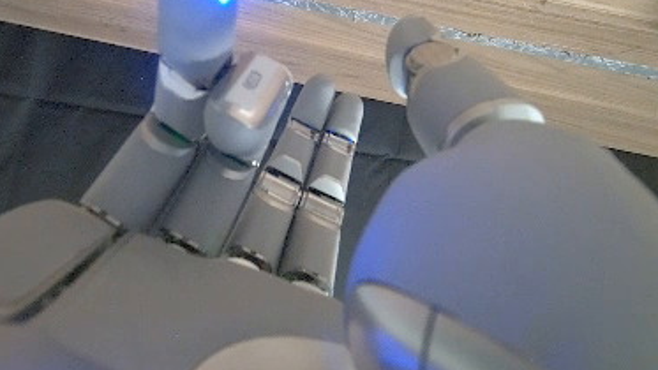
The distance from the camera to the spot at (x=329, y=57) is 449 millimeters.
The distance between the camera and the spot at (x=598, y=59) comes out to 362 millimeters.
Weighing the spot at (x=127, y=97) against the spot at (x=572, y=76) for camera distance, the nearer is the spot at (x=572, y=76).
